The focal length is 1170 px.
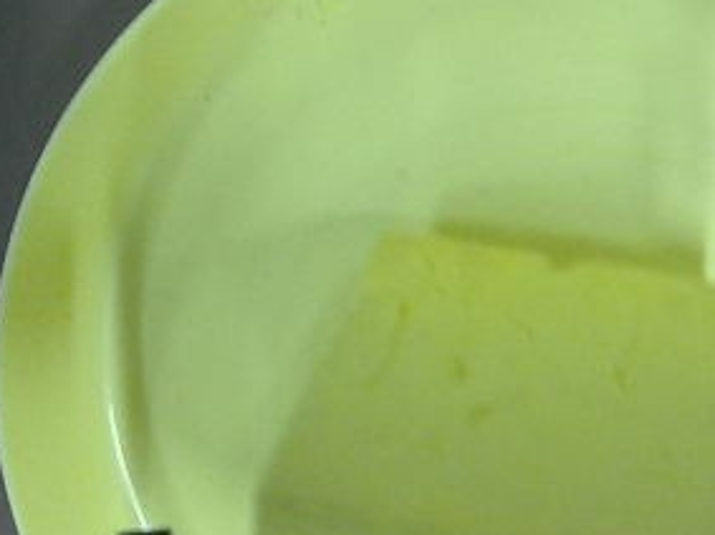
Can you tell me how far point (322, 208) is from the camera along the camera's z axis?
20.0 cm

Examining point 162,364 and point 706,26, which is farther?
point 162,364

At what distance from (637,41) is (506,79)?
0.02 metres

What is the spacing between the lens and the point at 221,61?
0.19 m

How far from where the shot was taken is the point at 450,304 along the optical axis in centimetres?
18.7

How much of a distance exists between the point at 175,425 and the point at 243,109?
0.199 feet

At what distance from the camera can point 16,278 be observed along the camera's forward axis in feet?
0.66

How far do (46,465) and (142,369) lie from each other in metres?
0.02

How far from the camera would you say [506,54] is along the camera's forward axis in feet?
0.61

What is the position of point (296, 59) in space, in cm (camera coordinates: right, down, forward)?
(-1.0, -3.4, 19.1)

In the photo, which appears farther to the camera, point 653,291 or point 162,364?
point 162,364

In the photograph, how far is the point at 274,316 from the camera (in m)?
0.21

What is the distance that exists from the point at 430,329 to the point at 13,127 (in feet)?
0.27

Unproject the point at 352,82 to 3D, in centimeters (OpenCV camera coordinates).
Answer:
(-0.1, -3.1, 19.1)

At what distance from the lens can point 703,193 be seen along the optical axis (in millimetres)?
188

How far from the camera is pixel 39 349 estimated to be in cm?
20.7

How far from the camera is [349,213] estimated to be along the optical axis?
0.655 feet

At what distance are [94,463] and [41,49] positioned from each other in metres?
0.07

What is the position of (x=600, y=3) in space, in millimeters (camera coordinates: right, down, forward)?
(38, -41, 180)
